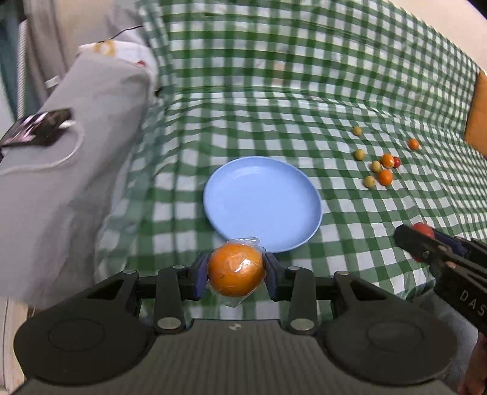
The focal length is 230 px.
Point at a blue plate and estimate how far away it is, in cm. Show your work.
Location: (262, 198)
Opposite edges: (205, 185), (321, 220)
Span in pixels = √((321 − 205)² + (220 − 185)²) = 121 px
Physical span ≈ 19.8 cm
Distance from the camera = focal length × physical span / span in pixels = 230 × 19.8 / 121 = 37.6 cm
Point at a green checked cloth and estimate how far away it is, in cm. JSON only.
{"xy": [278, 80], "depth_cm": 61.4}
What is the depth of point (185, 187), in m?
0.392
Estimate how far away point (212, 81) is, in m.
0.598
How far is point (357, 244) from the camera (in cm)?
35.1
